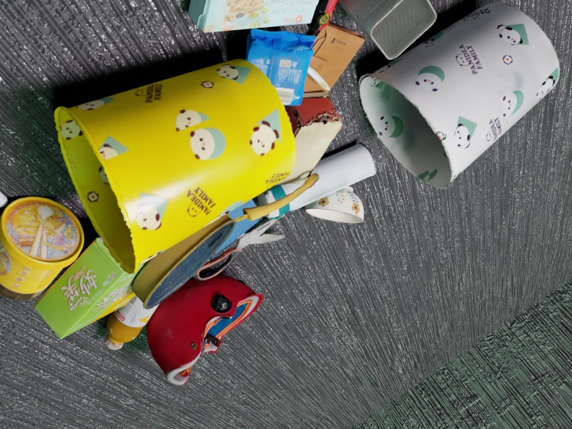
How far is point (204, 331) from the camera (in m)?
1.228
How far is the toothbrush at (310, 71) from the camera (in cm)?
98.0
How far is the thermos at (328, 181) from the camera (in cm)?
123.8
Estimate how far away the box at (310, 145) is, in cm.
109.5
